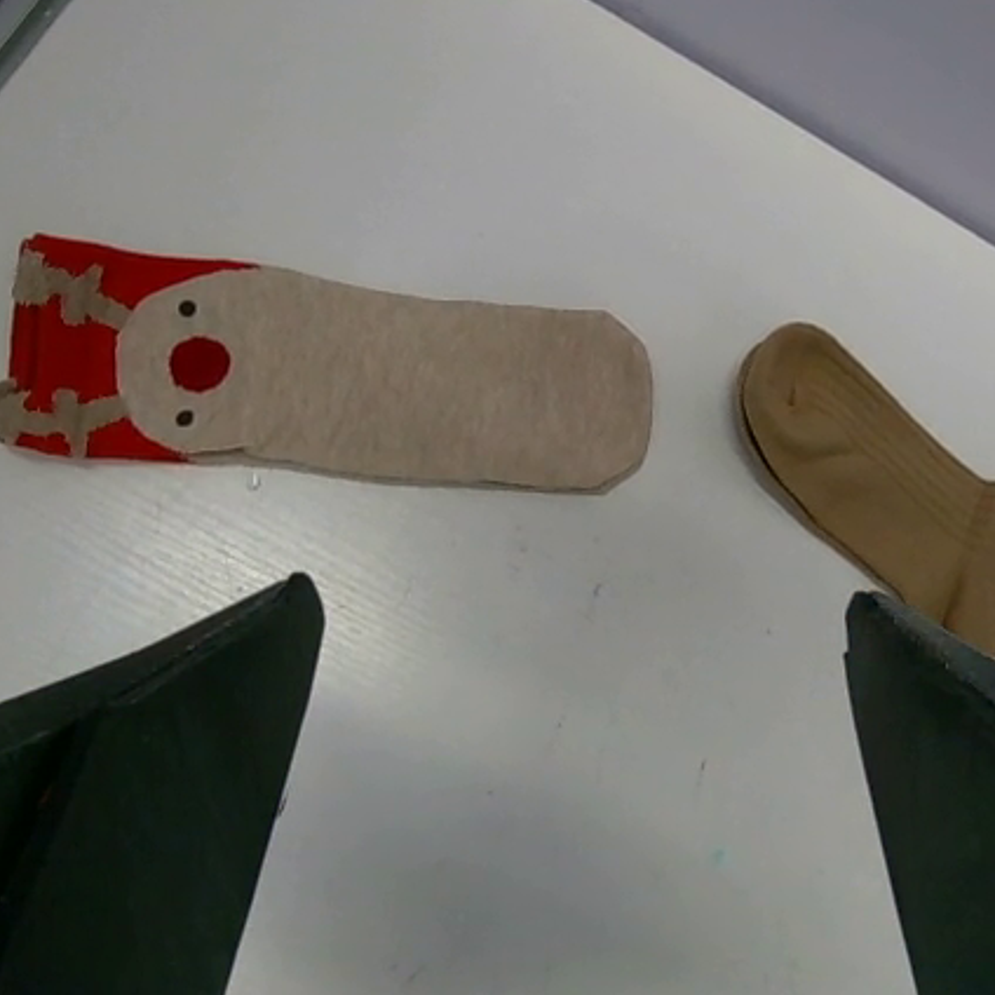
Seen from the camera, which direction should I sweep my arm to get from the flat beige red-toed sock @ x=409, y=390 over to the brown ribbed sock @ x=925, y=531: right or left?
right
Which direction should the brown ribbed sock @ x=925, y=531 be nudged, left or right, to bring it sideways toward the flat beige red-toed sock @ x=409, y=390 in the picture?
left
